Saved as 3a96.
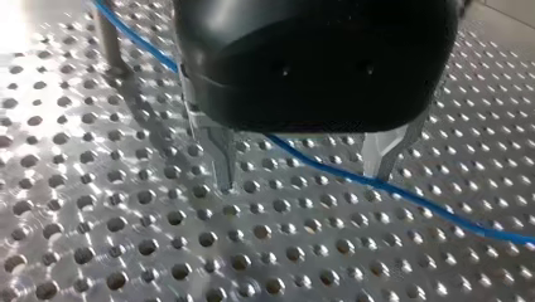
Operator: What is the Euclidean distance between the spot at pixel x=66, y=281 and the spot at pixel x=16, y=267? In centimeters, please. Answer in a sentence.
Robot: The 3D distance between the spot at pixel x=66, y=281 and the spot at pixel x=16, y=267 comes to 2.3cm.
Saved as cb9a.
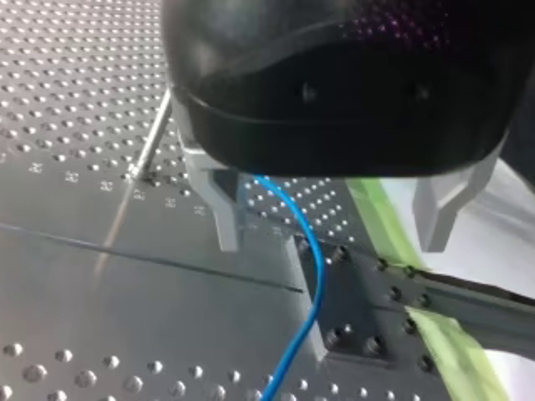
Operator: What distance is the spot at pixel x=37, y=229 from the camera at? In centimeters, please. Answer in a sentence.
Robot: The range from the camera to the spot at pixel x=37, y=229 is 27.1cm.
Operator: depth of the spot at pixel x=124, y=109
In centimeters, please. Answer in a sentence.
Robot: In this image, the depth of the spot at pixel x=124, y=109 is roughly 40.0cm.
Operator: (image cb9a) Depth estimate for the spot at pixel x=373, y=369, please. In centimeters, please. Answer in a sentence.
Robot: In camera coordinates, the spot at pixel x=373, y=369 has a depth of 30.3cm.
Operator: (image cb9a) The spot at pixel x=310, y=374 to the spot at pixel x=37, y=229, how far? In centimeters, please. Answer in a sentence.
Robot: The vector from the spot at pixel x=310, y=374 to the spot at pixel x=37, y=229 has a length of 16.4cm.
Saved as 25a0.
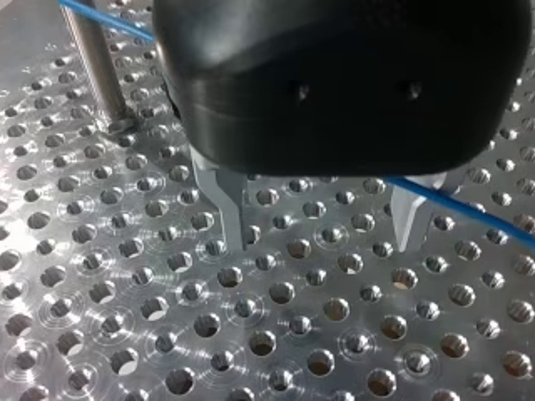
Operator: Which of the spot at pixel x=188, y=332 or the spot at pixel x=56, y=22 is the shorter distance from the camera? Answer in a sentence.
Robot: In the depth comparison of the spot at pixel x=188, y=332 and the spot at pixel x=56, y=22, the closer one is the spot at pixel x=188, y=332.
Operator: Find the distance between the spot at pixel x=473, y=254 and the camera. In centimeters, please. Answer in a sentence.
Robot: The distance between the camera and the spot at pixel x=473, y=254 comes out to 19.0cm.
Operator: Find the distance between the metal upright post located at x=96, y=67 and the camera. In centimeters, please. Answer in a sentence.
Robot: Seen from the camera, the metal upright post located at x=96, y=67 lies at a depth of 21.1cm.
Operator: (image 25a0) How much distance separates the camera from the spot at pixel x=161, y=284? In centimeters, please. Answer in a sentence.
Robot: The camera is separated from the spot at pixel x=161, y=284 by 18.4cm.
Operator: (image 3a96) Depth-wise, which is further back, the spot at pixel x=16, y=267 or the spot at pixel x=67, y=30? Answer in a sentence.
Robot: Between the spot at pixel x=16, y=267 and the spot at pixel x=67, y=30, the more distant from the lens is the spot at pixel x=67, y=30.
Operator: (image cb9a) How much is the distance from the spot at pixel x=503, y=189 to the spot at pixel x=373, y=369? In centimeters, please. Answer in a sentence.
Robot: The distance from the spot at pixel x=503, y=189 to the spot at pixel x=373, y=369 is 49.9cm.
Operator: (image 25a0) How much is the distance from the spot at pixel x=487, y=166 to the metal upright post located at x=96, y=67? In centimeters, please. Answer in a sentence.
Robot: The spot at pixel x=487, y=166 and the metal upright post located at x=96, y=67 sit about 16.8cm from each other.
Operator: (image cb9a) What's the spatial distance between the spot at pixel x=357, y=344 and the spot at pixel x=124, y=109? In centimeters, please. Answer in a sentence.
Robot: Going straight from the spot at pixel x=357, y=344 to the spot at pixel x=124, y=109 covers 24.6cm.
